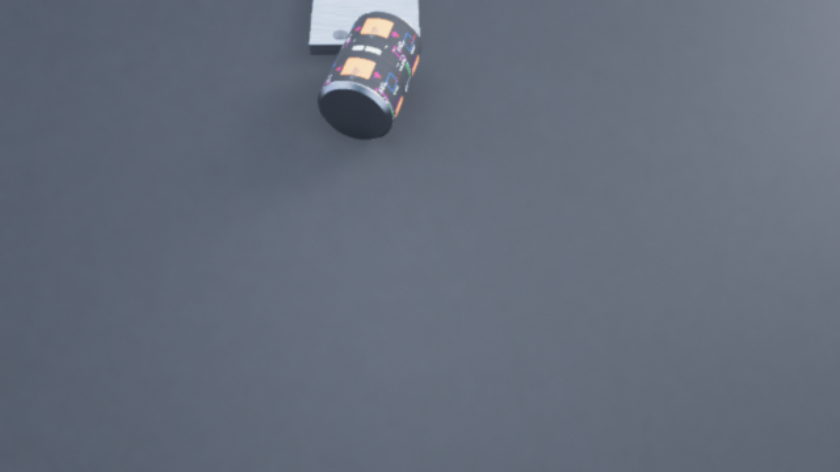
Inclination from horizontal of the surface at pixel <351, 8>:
0 degrees
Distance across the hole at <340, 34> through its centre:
1.7 cm
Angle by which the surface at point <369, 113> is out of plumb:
0 degrees
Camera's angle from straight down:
34 degrees
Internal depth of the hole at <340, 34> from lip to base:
0.9 cm
